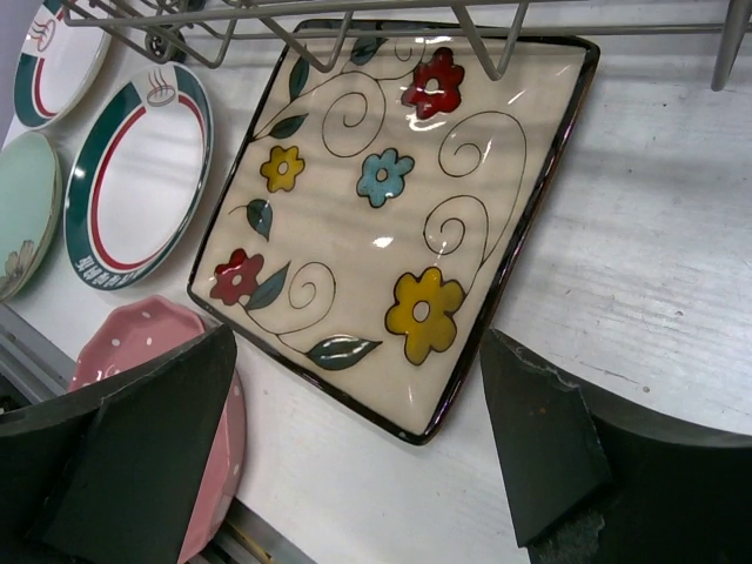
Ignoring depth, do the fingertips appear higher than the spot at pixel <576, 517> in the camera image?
yes

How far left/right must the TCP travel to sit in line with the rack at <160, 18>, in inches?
5in left

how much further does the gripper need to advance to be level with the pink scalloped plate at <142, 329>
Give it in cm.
12cm

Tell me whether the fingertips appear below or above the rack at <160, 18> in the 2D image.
below

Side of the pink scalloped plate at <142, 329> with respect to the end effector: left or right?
left

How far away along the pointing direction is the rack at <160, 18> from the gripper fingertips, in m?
0.20m

